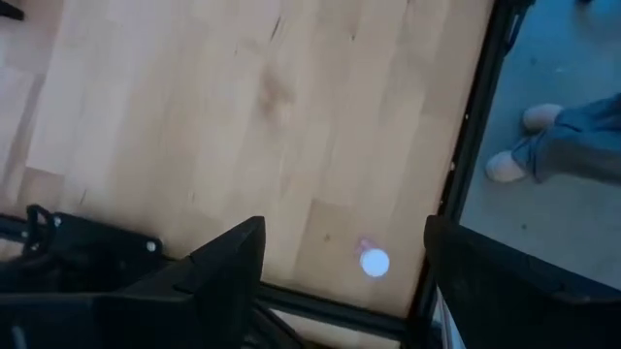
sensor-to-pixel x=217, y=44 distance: 14.2 in
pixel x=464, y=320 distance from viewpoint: 3.2 in
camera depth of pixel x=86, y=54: 14.1 in
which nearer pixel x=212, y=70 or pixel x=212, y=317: pixel x=212, y=317
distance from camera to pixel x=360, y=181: 14.5 in
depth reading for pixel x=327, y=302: 14.4 in
